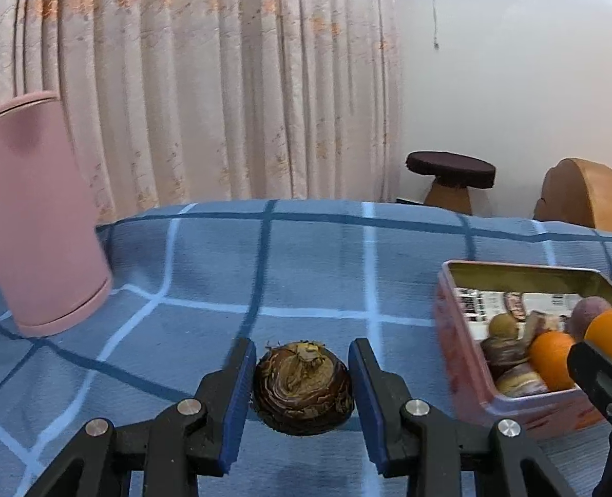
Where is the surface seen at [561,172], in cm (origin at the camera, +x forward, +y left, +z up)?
(120.4, -132.0, 41.6)

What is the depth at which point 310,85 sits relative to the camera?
1.405m

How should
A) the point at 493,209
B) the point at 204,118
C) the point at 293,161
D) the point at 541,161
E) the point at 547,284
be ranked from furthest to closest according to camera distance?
the point at 493,209, the point at 541,161, the point at 293,161, the point at 204,118, the point at 547,284

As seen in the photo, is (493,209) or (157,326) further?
(493,209)

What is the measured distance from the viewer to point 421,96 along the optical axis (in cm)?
215.6

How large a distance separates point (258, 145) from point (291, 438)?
50.12 inches

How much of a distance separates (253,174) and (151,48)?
704 mm

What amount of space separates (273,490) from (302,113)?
1.461m

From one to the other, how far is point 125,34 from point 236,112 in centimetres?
55.2

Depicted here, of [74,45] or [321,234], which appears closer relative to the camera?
[321,234]

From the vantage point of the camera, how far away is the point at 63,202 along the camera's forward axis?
0.230m

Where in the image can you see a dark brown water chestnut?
(303, 389)

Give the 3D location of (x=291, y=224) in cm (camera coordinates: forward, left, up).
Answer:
(31.7, 1.5, 2.4)

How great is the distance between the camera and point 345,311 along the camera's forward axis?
0.263 metres

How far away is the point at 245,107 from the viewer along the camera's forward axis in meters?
1.185

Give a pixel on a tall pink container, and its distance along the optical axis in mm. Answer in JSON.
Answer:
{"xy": [32, 214], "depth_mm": 200}

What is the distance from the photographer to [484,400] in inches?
5.21

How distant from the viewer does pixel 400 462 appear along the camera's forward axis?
0.201 ft

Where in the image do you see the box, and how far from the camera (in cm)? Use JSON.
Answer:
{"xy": [457, 338], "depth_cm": 18.6}

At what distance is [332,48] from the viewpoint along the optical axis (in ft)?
4.827
